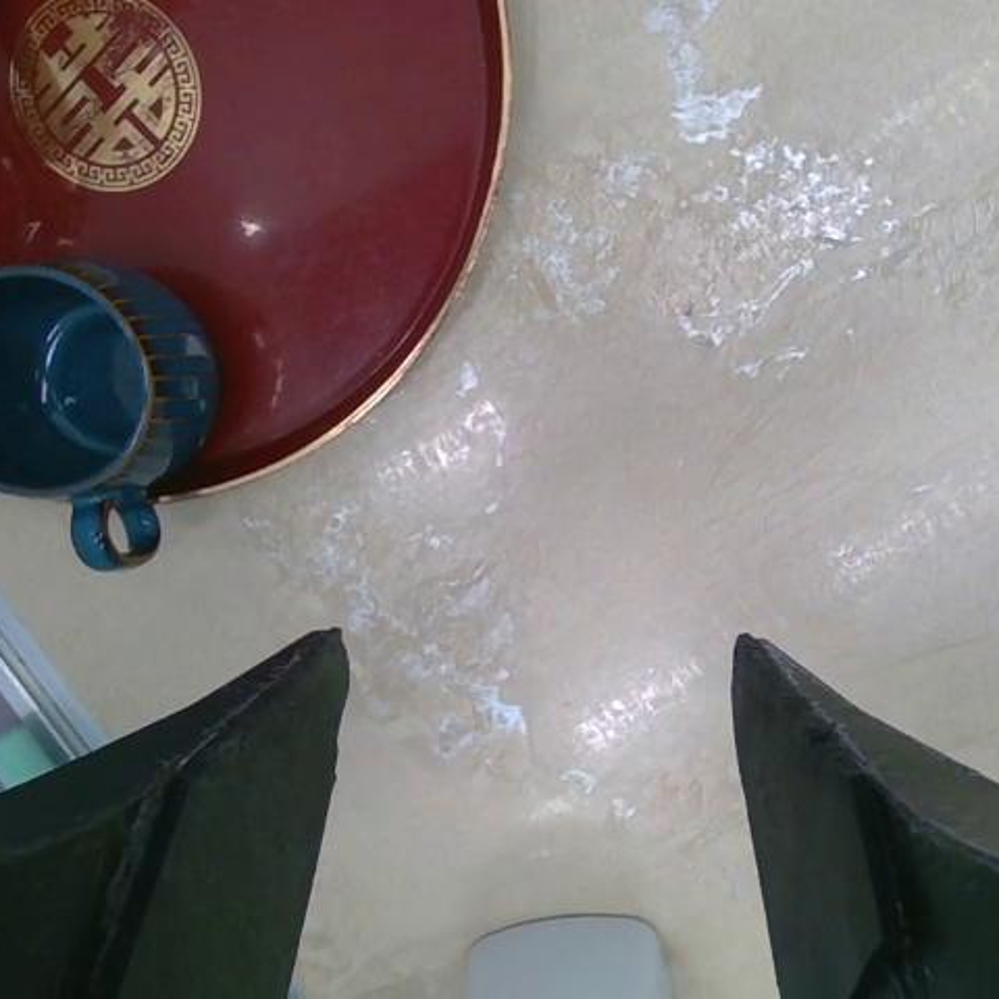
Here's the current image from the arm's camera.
To nudge the upright blue mug with the gripper, which way should the gripper head, right or left, from the camera's view?

left

Suppose I mirror this picture across its horizontal axis. Would the upright blue mug then appear on the left or right?

left

